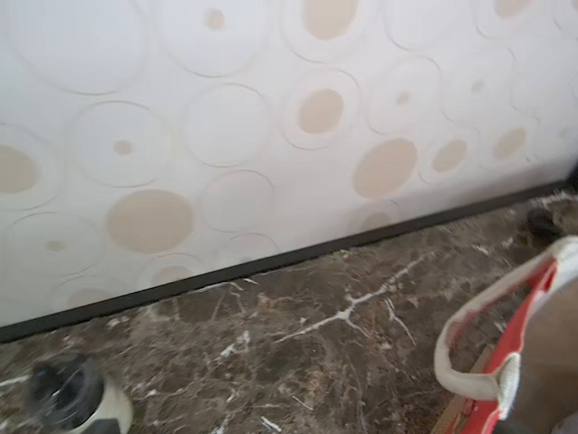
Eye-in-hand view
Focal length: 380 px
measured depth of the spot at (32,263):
47.3 cm
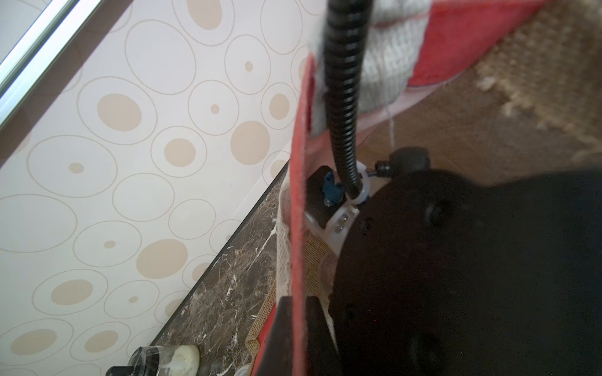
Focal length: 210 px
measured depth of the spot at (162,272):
51.5 cm
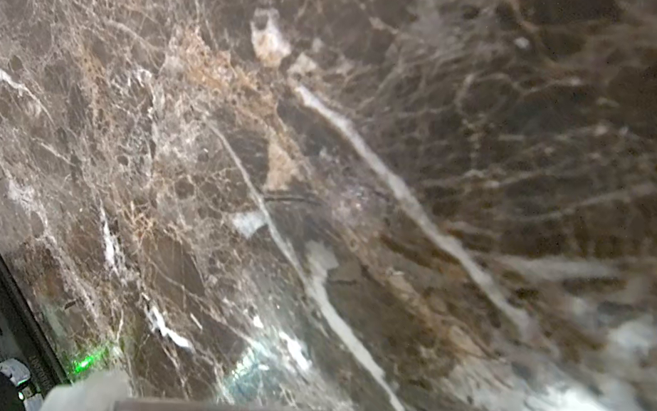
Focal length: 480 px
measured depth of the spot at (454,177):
12.1 cm
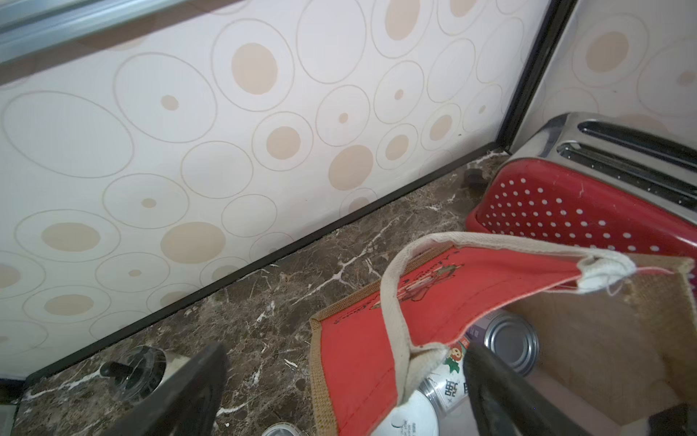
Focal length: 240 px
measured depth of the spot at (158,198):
37.7 cm
